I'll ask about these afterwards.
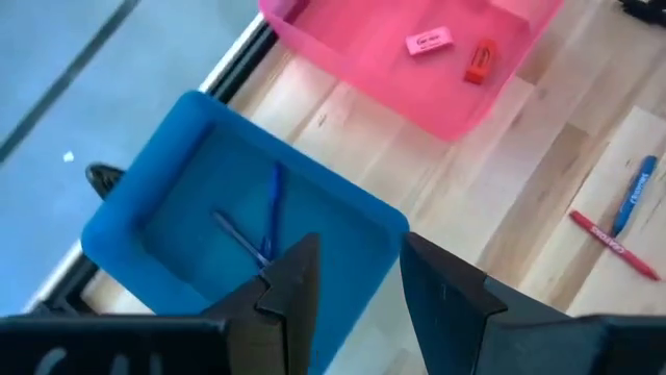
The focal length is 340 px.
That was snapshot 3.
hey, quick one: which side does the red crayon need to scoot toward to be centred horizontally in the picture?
left
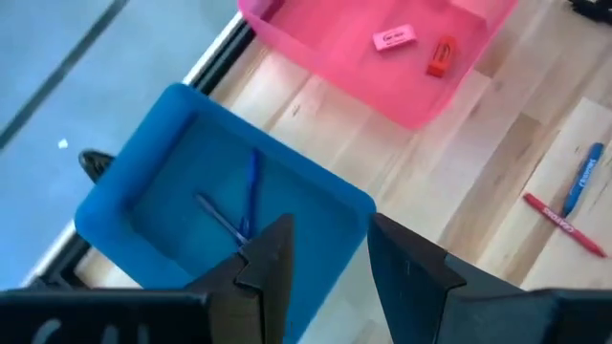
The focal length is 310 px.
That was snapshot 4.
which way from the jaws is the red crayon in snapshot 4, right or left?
right
